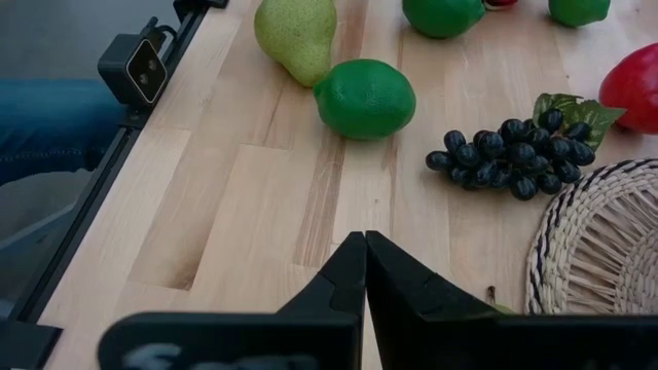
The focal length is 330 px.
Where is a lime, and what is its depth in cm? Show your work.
Position in the image: (364, 94)
Opposite edges: (316, 99), (414, 99)
Size in the image = 414 − 316 = 98 px
Physical size ≈ 8.2 cm
Depth = focal length × physical size ÷ size in the image = 330 × 8.2 ÷ 98 = 27.6 cm
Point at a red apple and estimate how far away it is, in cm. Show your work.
Position in the image: (629, 86)
Opposite edges: (628, 56), (628, 127)
Size in the image = 127 − 56 = 71 px
Physical size ≈ 6.6 cm
Depth = focal length × physical size ÷ size in the image = 330 × 6.6 ÷ 71 = 30.7 cm
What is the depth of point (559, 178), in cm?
27.4
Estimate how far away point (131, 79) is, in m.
0.270
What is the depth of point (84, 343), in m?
0.213
